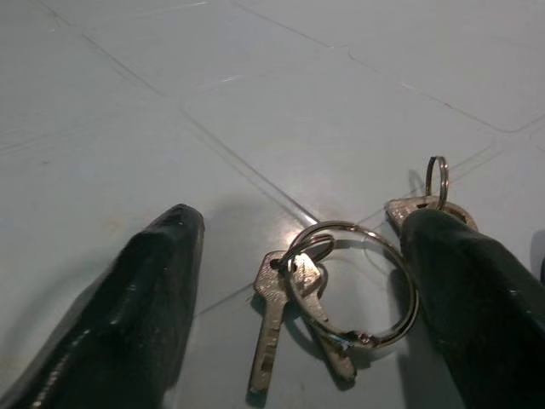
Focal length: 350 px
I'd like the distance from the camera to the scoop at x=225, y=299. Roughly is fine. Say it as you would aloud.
Scoop not visible.
Locate any keys with one point.
x=308, y=280
